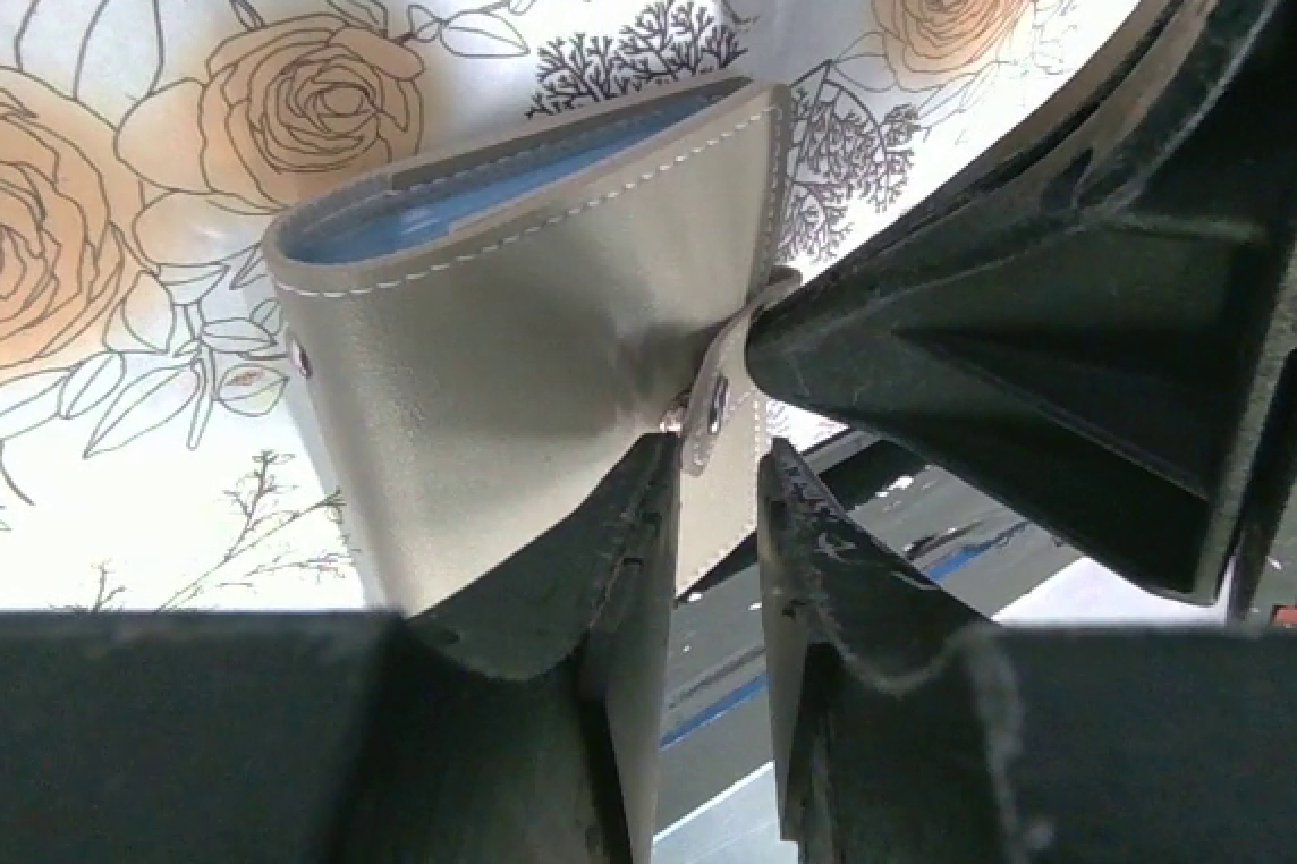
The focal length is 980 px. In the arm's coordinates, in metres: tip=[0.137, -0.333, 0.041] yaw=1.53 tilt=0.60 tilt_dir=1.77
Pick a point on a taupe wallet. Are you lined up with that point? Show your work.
Taupe wallet: at (527, 280)
Going straight down, the gripper lands at: (659, 389)
Gap right in the picture: about -0.019 m
Gap up in the picture: about 0.032 m
Picture right, in the arm's axes = (cos(yaw), sin(yaw)) = (cos(1.53), sin(1.53)) = (0.041, 0.999)
Picture up, in the arm's axes = (-sin(yaw), cos(yaw)) = (-0.999, 0.041)
Move = gap right * picture right + gap up * picture up = -0.019 * (0.041, 0.999) + 0.032 * (-0.999, 0.041) = (-0.033, -0.018) m
Goal = tip + move = (0.137, -0.333) + (-0.033, -0.018) = (0.104, -0.351) m
Distance to move = sqrt((-0.033)^2 + (-0.018)^2) = 0.038 m
Lined up (within 0.02 m)? 0.038 >= 0.02, so no
